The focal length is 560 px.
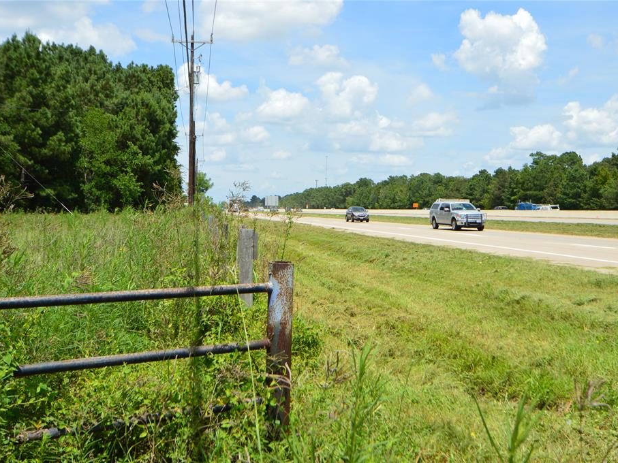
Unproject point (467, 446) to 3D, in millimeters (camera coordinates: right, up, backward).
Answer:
(1091, -1482, -3831)

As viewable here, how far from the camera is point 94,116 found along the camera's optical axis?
50.5 metres

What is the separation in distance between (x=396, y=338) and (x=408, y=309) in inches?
65.6

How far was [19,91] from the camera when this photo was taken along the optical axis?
37.6 metres

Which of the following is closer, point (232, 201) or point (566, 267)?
point (232, 201)

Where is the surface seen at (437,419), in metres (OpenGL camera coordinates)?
(0.97, -1.42, -4.21)

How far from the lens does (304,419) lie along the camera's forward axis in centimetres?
323

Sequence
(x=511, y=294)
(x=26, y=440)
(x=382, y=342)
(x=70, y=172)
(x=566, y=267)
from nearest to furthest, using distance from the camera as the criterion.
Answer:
(x=26, y=440)
(x=382, y=342)
(x=511, y=294)
(x=566, y=267)
(x=70, y=172)

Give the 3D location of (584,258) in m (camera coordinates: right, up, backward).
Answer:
(7.68, -0.75, -15.43)

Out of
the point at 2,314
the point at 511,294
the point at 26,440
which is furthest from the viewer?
the point at 511,294

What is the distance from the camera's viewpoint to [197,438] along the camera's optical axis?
3.38m

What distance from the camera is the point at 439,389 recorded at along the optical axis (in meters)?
5.11

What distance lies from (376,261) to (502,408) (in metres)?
11.0

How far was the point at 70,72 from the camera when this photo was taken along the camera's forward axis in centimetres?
5797

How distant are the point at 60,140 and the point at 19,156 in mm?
5510

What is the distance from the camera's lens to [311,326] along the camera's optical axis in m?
6.36

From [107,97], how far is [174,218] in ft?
204

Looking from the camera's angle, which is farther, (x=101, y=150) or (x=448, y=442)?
(x=101, y=150)

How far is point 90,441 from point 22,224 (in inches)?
297

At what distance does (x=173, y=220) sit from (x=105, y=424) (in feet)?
20.9

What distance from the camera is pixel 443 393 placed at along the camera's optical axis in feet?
16.3

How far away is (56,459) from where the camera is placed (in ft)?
10.5

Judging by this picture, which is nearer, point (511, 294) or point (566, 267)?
point (511, 294)
